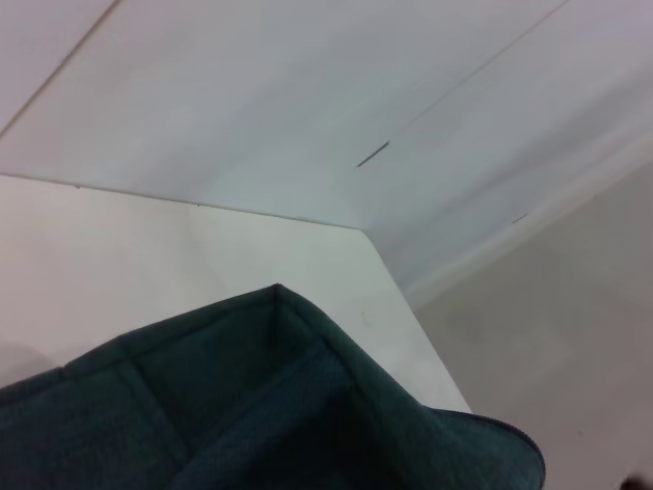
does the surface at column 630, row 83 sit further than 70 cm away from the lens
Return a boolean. true
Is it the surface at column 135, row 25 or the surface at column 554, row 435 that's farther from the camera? the surface at column 554, row 435
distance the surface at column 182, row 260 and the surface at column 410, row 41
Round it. 26 cm
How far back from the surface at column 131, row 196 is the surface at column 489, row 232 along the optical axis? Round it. 71 cm
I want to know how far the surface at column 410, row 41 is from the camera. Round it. 50 cm
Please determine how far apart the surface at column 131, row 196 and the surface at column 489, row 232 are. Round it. 86 cm
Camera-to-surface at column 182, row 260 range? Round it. 53 cm
